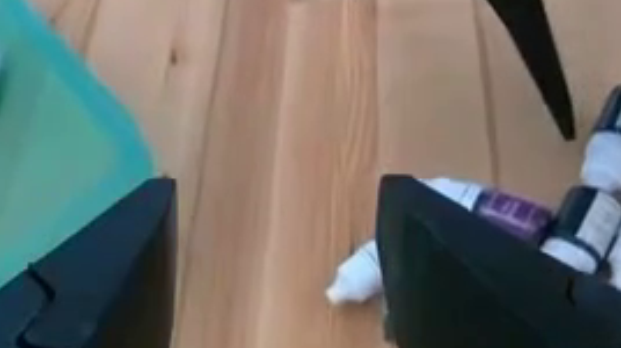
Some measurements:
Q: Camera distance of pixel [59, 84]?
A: 376 millimetres.
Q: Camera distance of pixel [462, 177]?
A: 304 millimetres.
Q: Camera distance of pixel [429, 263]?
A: 89 millimetres.
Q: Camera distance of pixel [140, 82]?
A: 370 millimetres.
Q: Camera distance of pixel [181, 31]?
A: 384 millimetres.
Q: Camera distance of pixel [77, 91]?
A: 344 millimetres.
